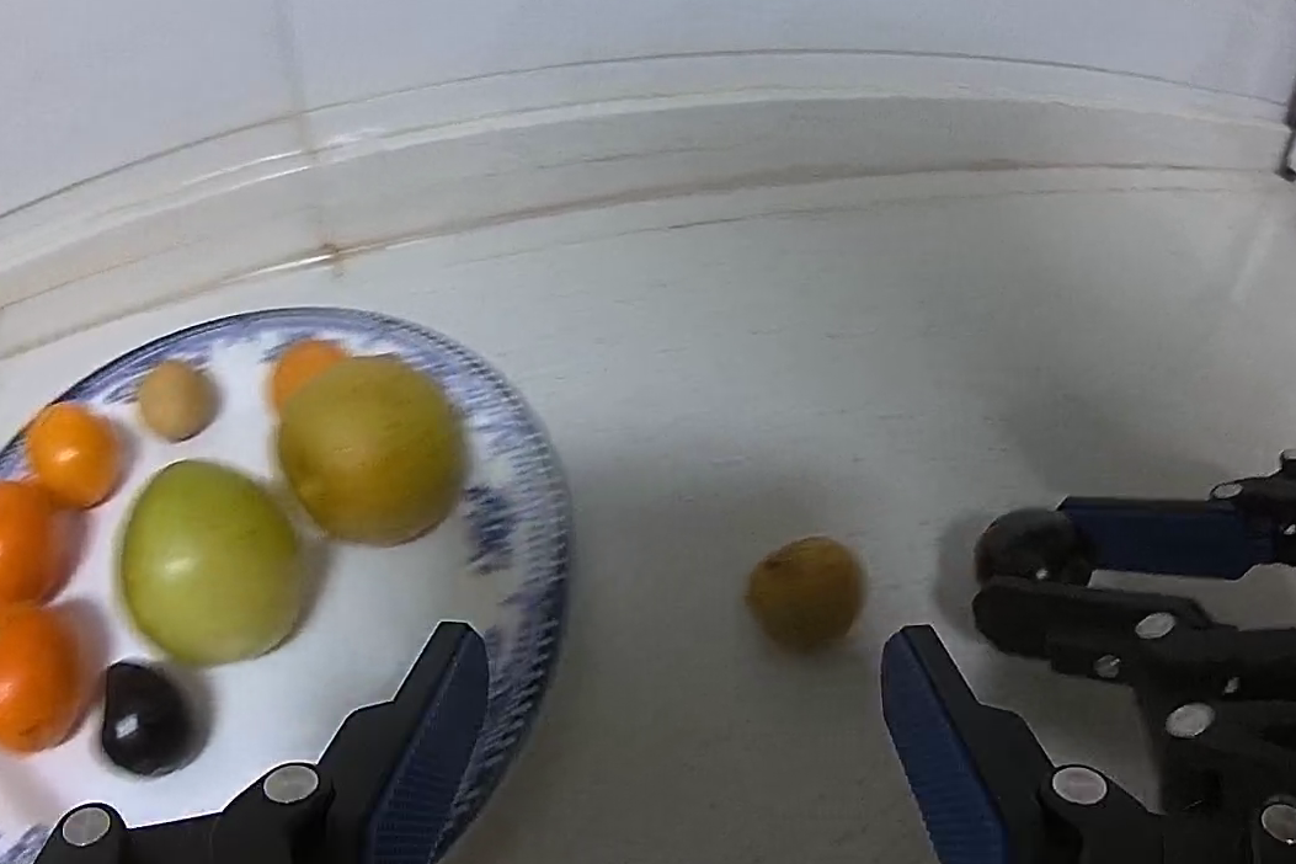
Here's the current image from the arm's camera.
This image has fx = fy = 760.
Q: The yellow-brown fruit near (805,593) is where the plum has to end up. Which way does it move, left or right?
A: left
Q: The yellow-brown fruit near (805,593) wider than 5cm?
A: no
